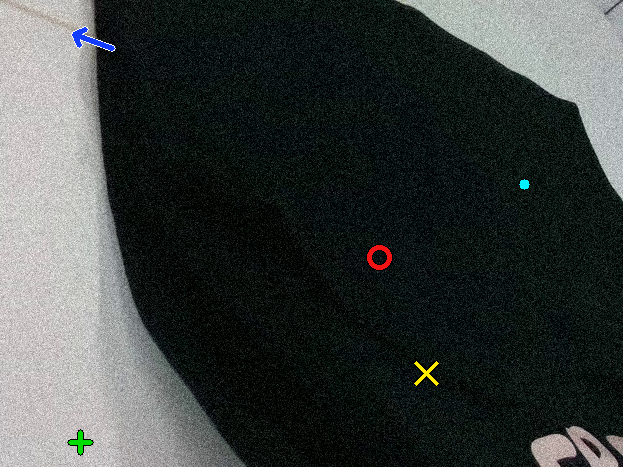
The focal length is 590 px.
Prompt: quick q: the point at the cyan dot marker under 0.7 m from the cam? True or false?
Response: true

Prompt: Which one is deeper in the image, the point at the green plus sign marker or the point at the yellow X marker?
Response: point at the yellow X marker

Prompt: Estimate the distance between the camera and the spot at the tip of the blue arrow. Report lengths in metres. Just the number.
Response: 0.268

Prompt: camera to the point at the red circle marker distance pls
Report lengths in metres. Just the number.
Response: 0.316

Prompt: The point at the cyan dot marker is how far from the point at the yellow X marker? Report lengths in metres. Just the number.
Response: 0.237

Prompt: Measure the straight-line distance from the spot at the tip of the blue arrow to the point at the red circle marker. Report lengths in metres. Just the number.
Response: 0.181

